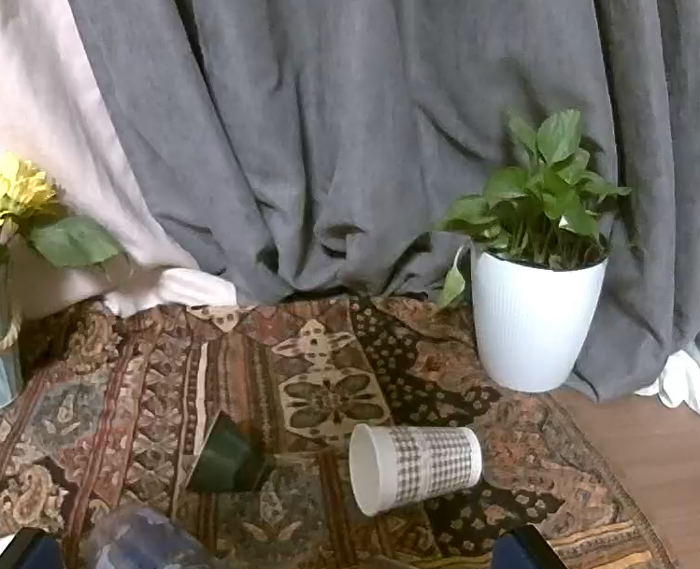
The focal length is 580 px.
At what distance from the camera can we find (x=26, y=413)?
0.55m

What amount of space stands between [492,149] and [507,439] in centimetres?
31.6

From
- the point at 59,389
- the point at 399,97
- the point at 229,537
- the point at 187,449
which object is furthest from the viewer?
the point at 59,389

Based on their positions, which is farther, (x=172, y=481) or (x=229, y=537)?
(x=172, y=481)

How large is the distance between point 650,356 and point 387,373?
0.28m

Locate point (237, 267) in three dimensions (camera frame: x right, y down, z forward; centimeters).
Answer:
(-12.9, -2.1, 66.1)

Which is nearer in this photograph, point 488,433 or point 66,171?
point 488,433

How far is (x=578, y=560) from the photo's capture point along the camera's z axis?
0.38m

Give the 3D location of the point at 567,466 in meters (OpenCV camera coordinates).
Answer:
(0.202, 0.157, 0.477)

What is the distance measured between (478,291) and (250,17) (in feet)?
1.15

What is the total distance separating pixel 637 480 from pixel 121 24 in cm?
65.4

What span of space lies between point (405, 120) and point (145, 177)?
0.32 metres

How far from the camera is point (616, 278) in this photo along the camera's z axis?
54.6cm

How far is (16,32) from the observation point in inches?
19.62

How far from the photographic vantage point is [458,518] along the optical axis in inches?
16.82

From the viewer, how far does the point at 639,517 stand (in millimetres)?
416

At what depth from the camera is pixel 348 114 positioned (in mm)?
535

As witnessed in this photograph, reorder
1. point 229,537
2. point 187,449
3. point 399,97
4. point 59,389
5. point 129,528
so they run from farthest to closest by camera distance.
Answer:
point 59,389 > point 399,97 > point 187,449 > point 229,537 > point 129,528

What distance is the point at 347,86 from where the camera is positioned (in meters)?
0.52

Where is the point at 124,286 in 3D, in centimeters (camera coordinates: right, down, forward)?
(-28.1, -0.2, 68.5)

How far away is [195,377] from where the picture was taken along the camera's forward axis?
609 millimetres

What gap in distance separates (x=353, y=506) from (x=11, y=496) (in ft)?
1.02

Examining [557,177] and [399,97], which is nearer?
[557,177]
